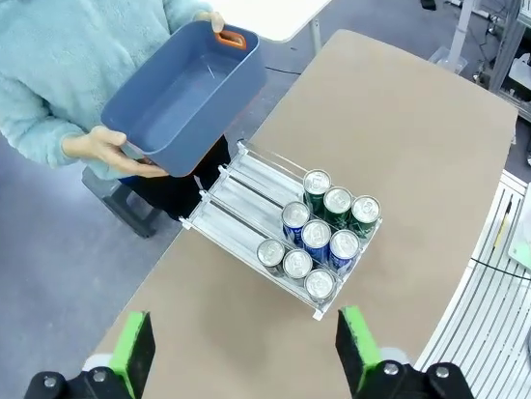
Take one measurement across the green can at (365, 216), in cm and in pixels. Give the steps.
Actual size: about 4.8 cm
Edges: (351, 210), (376, 221)
Apparent size = sqrt((376 - 351)^2 + (221 - 210)^2) = 27 px
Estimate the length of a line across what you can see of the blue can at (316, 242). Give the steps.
Actual size: about 4.7 cm
Edges: (302, 242), (329, 242)
Apparent size = 329 - 302 = 27 px
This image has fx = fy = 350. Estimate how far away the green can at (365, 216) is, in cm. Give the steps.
Depth = focal length * actual size / apparent size = 350 * 4.8 / 27 = 62.2 cm
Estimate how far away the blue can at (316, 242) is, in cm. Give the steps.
Depth = focal length * actual size / apparent size = 350 * 4.7 / 27 = 60.9 cm
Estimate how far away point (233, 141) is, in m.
2.016
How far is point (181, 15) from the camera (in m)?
0.704
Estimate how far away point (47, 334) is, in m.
1.738
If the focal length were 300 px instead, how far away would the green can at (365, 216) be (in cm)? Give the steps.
Depth = focal length * actual size / apparent size = 300 * 4.8 / 27 = 53.3 cm
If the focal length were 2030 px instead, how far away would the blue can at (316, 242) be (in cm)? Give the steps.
Depth = focal length * actual size / apparent size = 2030 * 4.7 / 27 = 353.4 cm
